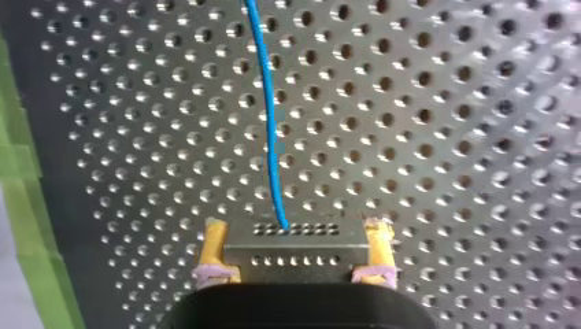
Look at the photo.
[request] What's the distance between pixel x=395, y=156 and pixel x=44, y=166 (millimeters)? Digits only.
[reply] 248
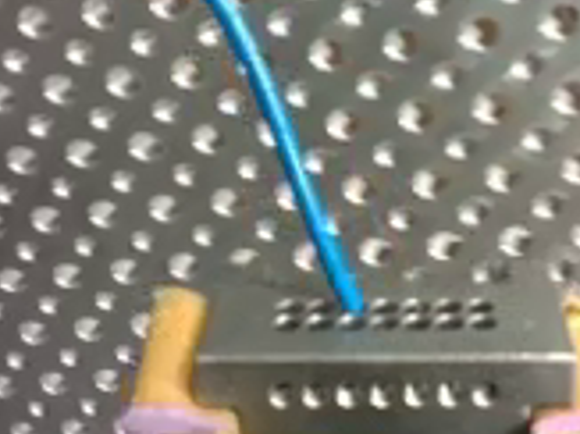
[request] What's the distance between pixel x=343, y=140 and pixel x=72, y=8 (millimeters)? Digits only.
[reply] 80
